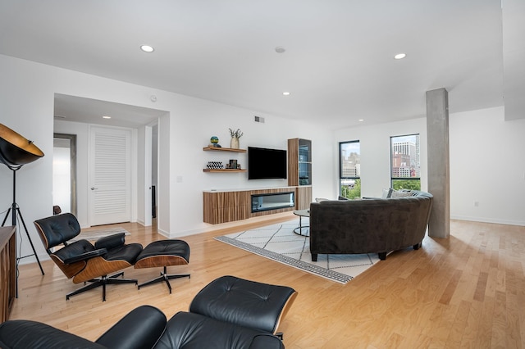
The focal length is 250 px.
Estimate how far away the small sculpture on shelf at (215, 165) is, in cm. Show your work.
Endpoints: (205, 165), (223, 165)
Physical size ≈ 37.4 cm
Size in pixels = 223 − 205 = 18 px
Distance = focal length × physical size / size in pixels = 250 × 37.4 / 18 = 519.4 cm
